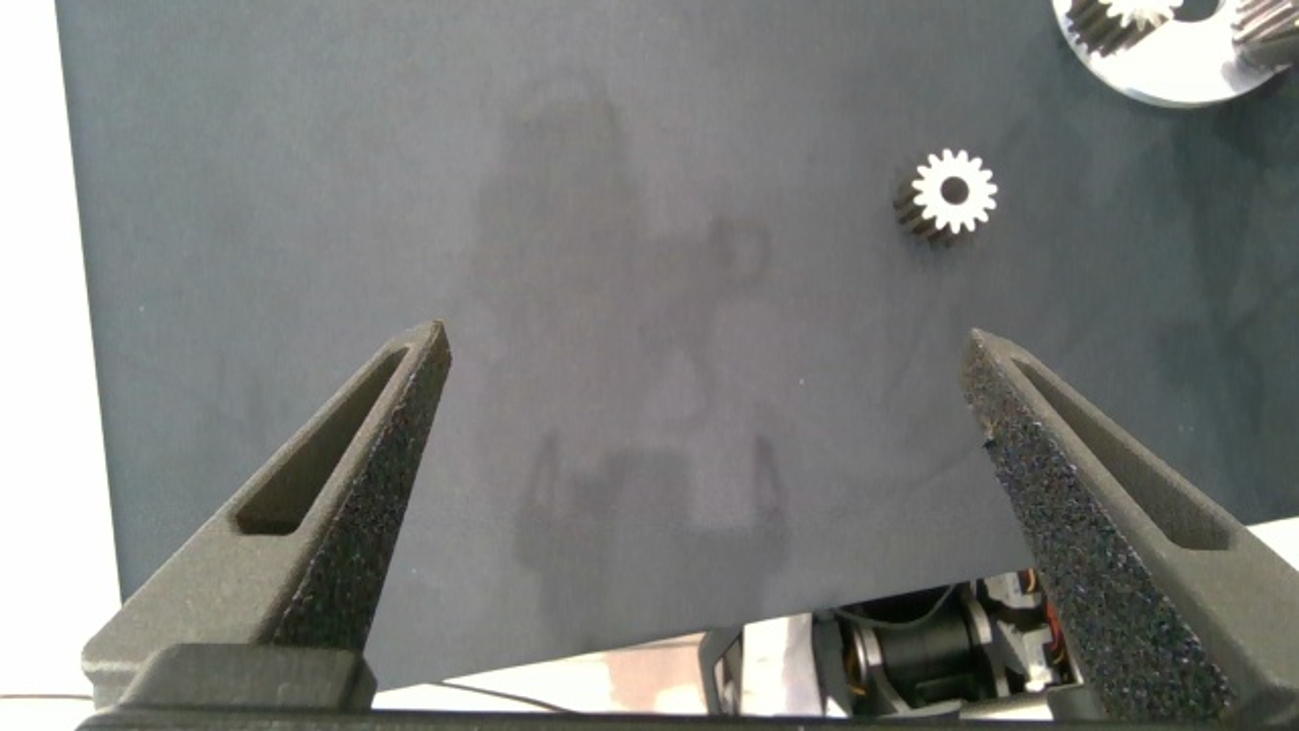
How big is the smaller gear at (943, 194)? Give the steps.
Actual size ≈ 4.1 cm
Edge pixels: (917, 168), (976, 227)
Size in the image = √((976 - 917)² + (227 - 168)²) = 83 px
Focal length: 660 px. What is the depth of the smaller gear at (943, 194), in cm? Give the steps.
Depth = focal length × actual size / size in the image = 660 × 4.1 / 83 = 32.6 cm
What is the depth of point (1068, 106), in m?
0.362
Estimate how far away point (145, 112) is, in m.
0.342
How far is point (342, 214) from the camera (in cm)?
34.1
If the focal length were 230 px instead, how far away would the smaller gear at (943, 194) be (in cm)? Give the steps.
Depth = focal length × actual size / size in the image = 230 × 4.1 / 83 = 11.4 cm
